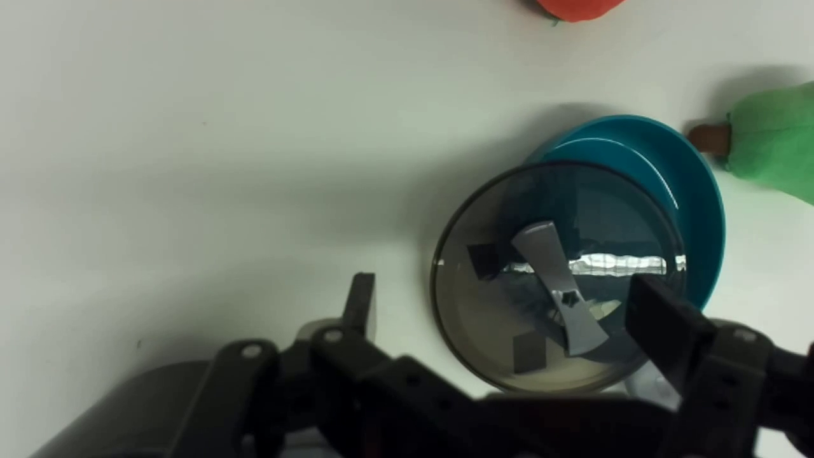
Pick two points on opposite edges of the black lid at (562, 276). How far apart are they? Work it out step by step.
Actual size ≈ 11.0 cm
Endpoints: (432, 276), (684, 276)
Apparent size = 684 − 432 = 252 px
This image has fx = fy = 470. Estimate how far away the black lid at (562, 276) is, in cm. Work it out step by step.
Depth = focal length × actual size / apparent size = 470 × 11.0 / 252 = 20.5 cm
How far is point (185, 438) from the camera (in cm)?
8.4
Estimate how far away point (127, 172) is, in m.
0.19
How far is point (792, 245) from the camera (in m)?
0.27
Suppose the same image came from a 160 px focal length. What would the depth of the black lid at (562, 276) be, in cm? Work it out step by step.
Depth = focal length × actual size / apparent size = 160 × 11.0 / 252 = 7.0 cm
